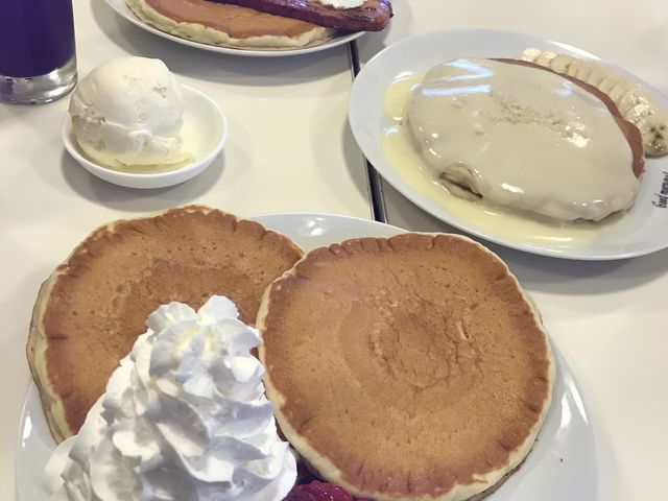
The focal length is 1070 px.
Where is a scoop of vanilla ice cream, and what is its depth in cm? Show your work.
Location: (129, 114)
Edge pixels: (77, 86), (188, 154)
Size in pixels = sqrt((188 - 77)^2 + (154 - 86)^2) = 130 px
Physical size: about 6.5 cm
Distance from the camera = focal length * physical size / size in pixels = 1070 * 6.5 / 130 = 53.5 cm
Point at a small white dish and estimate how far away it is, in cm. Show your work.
Location: (193, 135)
Edge pixels: (85, 168), (227, 128)
Size in pixels = sqrt((227 - 85)^2 + (168 - 128)^2) = 148 px
Physical size: about 7.8 cm
Distance from the camera = focal length * physical size / size in pixels = 1070 * 7.8 / 148 = 56.4 cm
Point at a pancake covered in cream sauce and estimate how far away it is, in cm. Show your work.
Location: (525, 140)
Edge pixels: (408, 100), (638, 180)
Size in pixels = sqrt((638 - 408)^2 + (180 - 100)^2) = 244 px
Physical size: about 13.0 cm
Distance from the camera = focal length * physical size / size in pixels = 1070 * 13.0 / 244 = 57.0 cm
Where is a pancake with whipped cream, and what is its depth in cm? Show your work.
Location: (136, 289)
Edge pixels: (31, 366), (257, 222)
Size in pixels = sqrt((257 - 31)^2 + (366 - 222)^2) = 268 px
Physical size: about 11.9 cm
Distance from the camera = focal length * physical size / size in pixels = 1070 * 11.9 / 268 = 47.5 cm
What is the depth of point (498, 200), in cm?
54.8
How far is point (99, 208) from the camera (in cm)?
53.4
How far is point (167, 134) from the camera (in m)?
0.539
